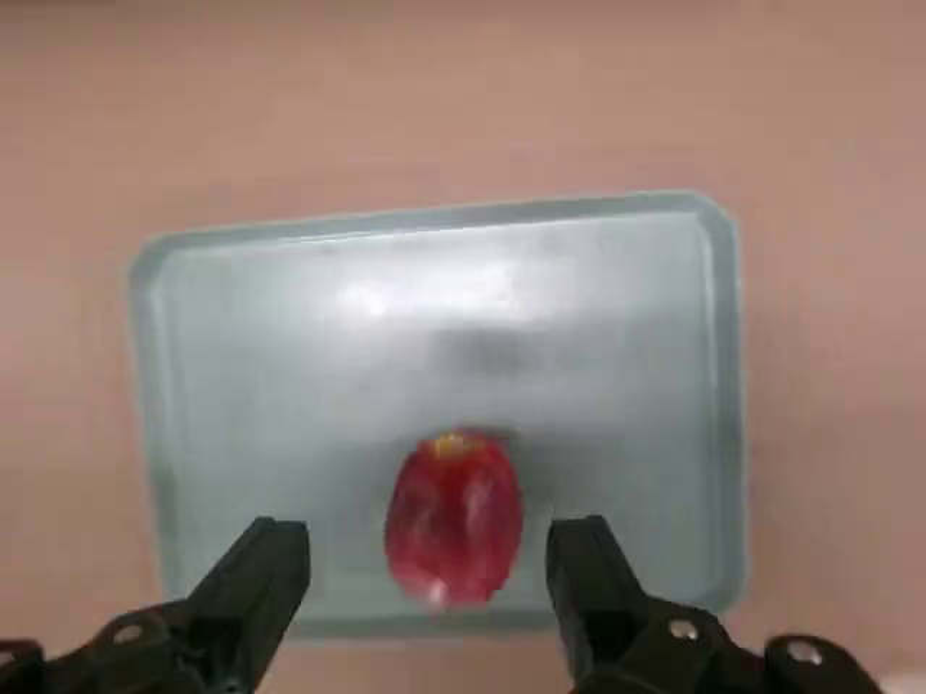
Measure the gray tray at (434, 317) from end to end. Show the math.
True span: about 36.3 cm
Endpoints: (143, 443), (742, 399)
Span in the image = sqrt((742 - 143)^2 + (443 - 399)^2) = 601 px
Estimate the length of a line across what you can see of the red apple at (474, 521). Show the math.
True span: about 6.9 cm
Endpoints: (391, 501), (522, 534)
Span in the image = sqrt((522 - 391)^2 + (534 - 501)^2) = 135 px
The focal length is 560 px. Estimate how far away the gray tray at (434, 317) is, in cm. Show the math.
Distance from the camera = focal length * true span / span in the image = 560 * 36.3 / 601 = 33.8 cm
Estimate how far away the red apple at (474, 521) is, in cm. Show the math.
Distance from the camera = focal length * true span / span in the image = 560 * 6.9 / 135 = 28.6 cm
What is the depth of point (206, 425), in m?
0.34
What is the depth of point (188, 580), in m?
0.35
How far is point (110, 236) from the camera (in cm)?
33.5
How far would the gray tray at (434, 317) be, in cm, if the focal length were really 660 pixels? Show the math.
Distance from the camera = focal length * true span / span in the image = 660 * 36.3 / 601 = 39.9 cm
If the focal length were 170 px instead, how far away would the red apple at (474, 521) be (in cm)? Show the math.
Distance from the camera = focal length * true span / span in the image = 170 * 6.9 / 135 = 8.7 cm
